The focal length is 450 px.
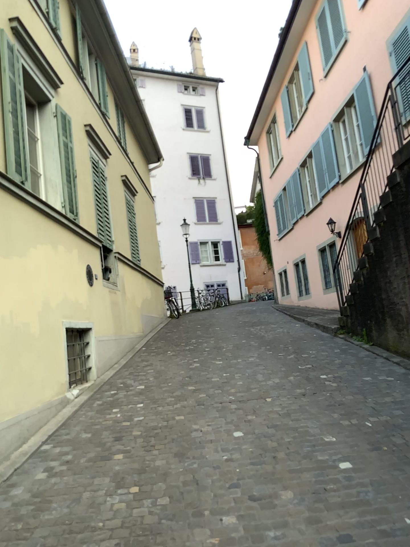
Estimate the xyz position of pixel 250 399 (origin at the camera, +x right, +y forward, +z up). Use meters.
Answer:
(0.48, 4.93, -1.40)

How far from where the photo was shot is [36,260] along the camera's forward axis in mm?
4977

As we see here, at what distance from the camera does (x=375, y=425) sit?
13.0 ft

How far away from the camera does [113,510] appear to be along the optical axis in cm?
286

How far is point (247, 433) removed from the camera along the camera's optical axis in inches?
157

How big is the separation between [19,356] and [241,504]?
2586 mm

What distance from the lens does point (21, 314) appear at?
4.47m

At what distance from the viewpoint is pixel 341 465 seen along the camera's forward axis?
10.6 ft

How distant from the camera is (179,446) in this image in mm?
3814

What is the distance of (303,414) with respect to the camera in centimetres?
434

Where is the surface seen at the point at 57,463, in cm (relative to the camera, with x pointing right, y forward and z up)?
(-120, 364, -155)

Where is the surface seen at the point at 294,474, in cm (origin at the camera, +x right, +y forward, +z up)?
(62, 317, -142)

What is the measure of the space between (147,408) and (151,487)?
182cm

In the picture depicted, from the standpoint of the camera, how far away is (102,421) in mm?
4602
